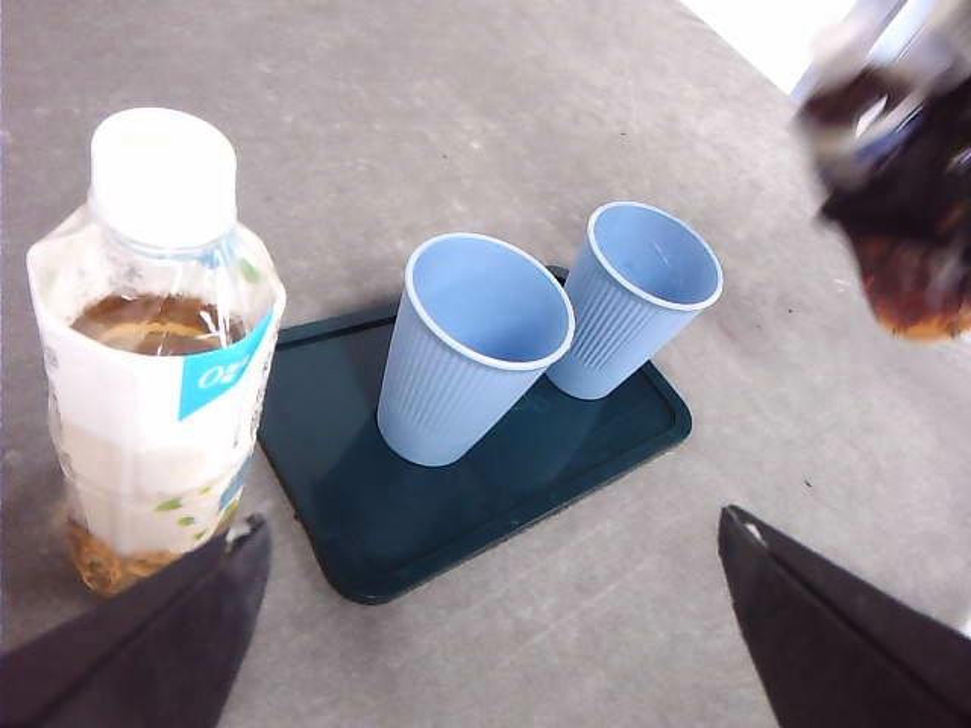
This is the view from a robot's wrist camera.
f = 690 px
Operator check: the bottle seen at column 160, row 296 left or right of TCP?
Left
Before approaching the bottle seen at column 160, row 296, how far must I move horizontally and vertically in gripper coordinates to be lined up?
8.4 cm left; 2.7 cm up
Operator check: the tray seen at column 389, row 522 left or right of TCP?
Left
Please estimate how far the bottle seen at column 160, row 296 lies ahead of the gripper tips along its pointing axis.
6.0 cm
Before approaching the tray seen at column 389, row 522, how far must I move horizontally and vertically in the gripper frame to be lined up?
5.5 cm left; 12.5 cm down
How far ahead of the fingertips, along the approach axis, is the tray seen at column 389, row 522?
19.3 cm
